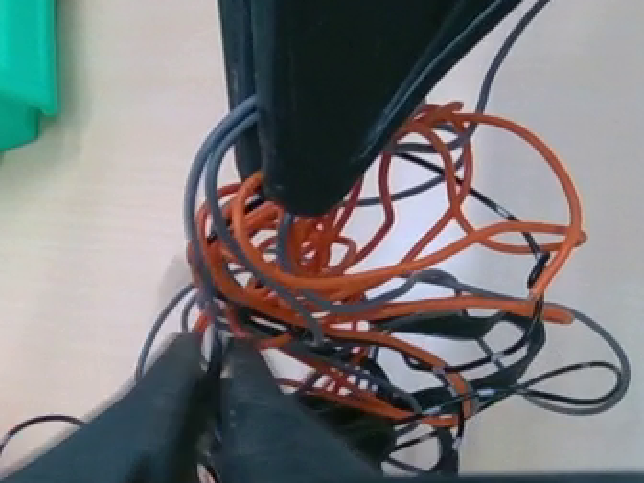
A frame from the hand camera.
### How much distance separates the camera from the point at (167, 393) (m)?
about 0.104 m

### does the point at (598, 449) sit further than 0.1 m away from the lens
yes

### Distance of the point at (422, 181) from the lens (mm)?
about 314 mm

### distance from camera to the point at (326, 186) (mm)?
about 123 mm

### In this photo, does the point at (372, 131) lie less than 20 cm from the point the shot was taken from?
yes

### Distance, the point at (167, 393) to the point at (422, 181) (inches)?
about 8.8 in

